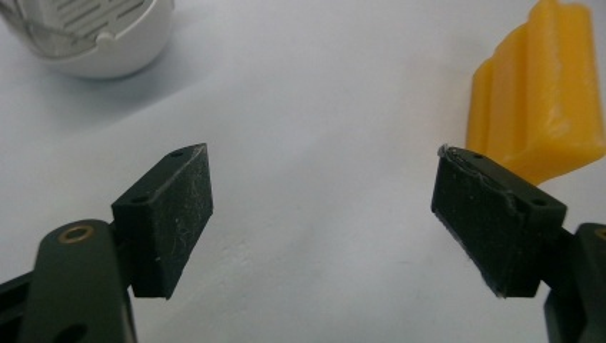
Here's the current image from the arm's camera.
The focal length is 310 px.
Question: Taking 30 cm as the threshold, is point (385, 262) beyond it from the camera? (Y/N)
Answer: N

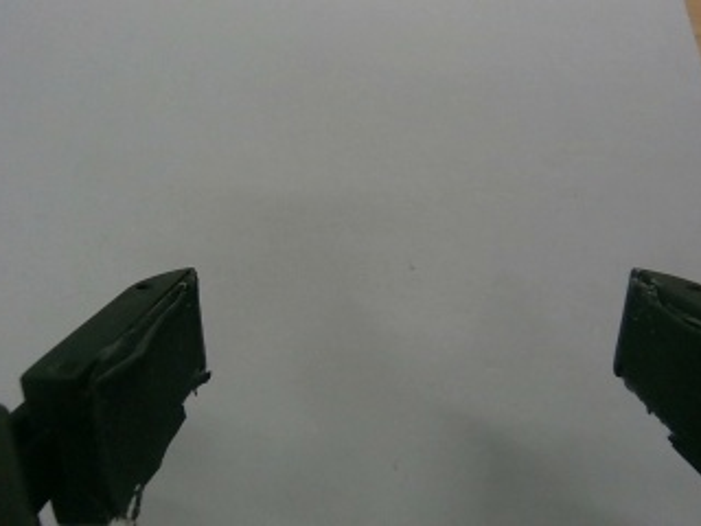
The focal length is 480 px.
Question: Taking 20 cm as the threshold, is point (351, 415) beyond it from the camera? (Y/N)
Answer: N

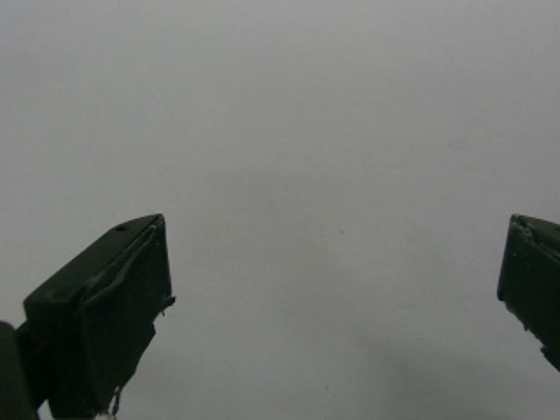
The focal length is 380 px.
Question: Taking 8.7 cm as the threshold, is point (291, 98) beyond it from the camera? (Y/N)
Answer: Y

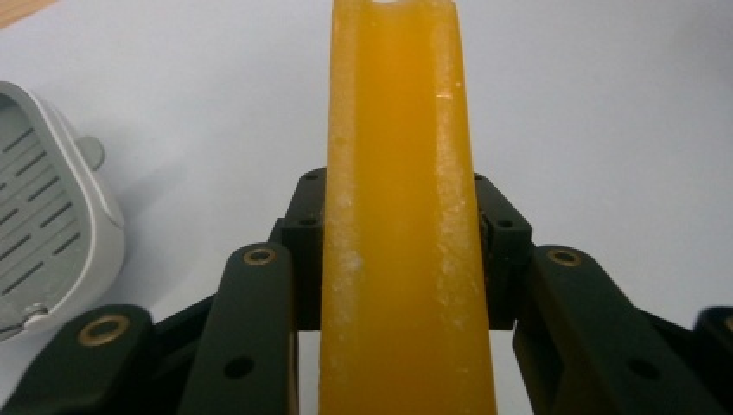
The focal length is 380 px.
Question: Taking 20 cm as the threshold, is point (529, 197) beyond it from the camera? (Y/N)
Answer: Y

